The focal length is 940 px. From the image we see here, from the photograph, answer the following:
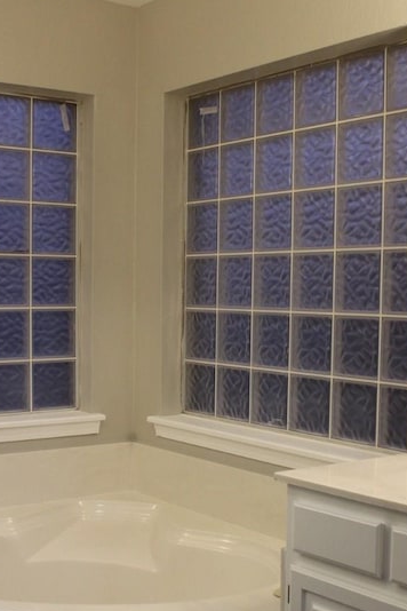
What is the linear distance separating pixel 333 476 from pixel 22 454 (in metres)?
1.60

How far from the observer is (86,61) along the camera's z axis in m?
3.63

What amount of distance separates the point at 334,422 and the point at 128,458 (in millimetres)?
1022

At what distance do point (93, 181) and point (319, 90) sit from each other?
99 centimetres

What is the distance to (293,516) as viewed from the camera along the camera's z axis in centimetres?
226

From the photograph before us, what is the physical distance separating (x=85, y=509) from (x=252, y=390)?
778 mm

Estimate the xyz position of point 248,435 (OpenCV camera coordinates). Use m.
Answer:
(0.16, 0.45, 3.26)

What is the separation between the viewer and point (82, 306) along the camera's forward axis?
12.2 feet

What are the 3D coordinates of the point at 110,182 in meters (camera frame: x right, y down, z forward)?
(-0.37, -0.48, 3.72)

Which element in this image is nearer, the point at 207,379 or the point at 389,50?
the point at 389,50

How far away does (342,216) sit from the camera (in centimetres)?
307

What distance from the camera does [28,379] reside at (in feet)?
11.9

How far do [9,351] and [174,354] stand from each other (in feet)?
2.09

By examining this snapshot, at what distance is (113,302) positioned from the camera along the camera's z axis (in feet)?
12.3

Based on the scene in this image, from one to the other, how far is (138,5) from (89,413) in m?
1.60

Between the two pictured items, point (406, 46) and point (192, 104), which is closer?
point (406, 46)

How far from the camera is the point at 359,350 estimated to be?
3.01 meters

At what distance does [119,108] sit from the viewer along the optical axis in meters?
3.73

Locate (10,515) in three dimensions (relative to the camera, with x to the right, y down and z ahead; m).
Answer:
(-0.70, 0.76, 3.36)

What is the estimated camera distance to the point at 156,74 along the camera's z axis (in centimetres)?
366
